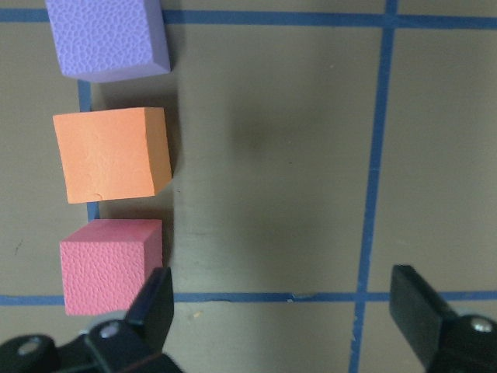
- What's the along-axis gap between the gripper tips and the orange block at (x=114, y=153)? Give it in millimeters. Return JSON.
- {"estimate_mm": 96}
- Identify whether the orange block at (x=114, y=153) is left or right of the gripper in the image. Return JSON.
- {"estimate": "left"}
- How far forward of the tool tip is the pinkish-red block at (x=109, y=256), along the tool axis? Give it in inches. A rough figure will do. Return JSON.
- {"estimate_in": 4}
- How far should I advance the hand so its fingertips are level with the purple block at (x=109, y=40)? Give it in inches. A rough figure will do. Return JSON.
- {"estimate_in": 3}
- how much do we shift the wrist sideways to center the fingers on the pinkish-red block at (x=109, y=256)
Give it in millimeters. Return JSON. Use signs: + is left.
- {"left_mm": 117}
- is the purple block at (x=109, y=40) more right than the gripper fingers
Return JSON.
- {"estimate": false}
